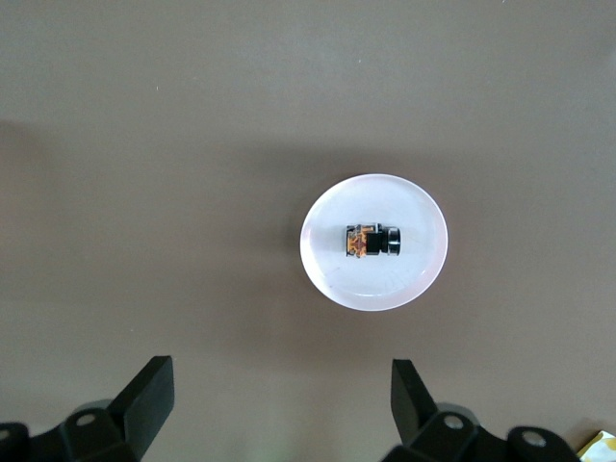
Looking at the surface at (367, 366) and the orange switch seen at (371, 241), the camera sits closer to the orange switch seen at (371, 241).
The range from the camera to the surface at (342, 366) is 55.3 centimeters.
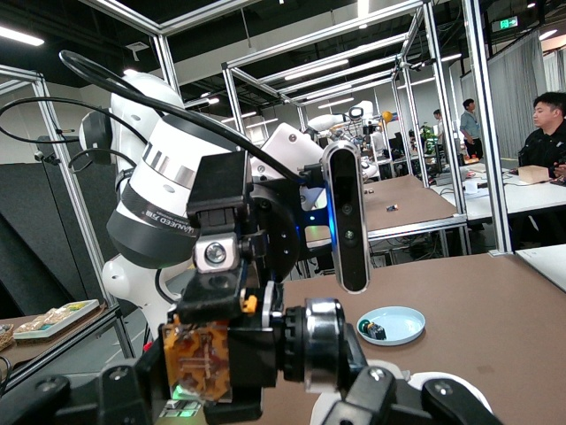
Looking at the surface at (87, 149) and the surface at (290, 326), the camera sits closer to the surface at (290, 326).
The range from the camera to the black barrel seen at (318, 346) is 12.4 centimeters.
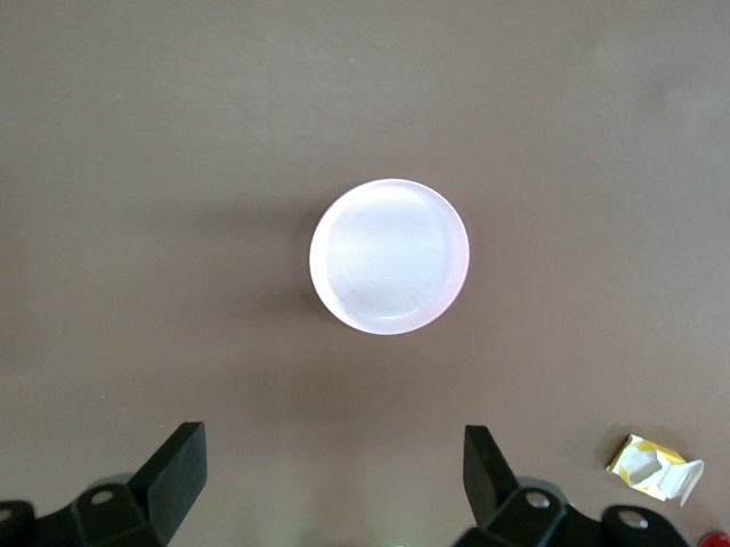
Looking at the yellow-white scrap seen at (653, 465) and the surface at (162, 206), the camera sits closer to the surface at (162, 206).
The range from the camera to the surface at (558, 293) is 56.8 centimeters.
